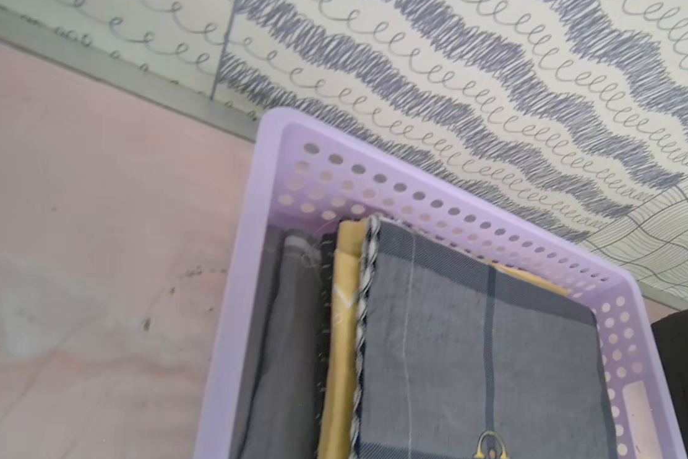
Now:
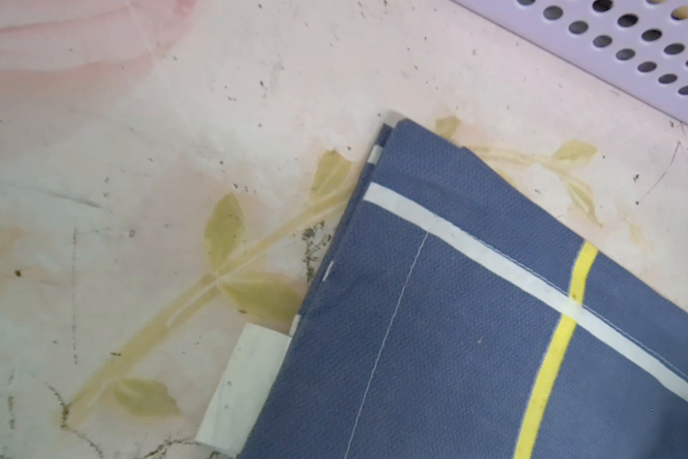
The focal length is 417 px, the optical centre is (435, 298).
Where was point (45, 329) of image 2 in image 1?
out of view
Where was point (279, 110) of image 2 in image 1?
out of view
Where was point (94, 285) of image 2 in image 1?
out of view
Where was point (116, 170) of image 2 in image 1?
out of view
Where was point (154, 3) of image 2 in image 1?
out of view
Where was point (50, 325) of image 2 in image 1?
out of view
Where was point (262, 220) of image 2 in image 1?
out of view
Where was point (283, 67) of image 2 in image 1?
out of view
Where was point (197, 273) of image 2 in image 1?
out of view
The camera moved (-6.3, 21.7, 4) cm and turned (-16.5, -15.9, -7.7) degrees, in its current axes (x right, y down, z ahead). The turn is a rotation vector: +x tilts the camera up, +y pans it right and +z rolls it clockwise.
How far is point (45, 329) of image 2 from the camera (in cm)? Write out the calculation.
Match in image 1: out of view, so can't triangulate
Depth by eye ≈ 13.0 cm
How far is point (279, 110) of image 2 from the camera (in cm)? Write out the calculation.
Match in image 1: out of view, so can't triangulate
Depth by eye ≈ 16.3 cm
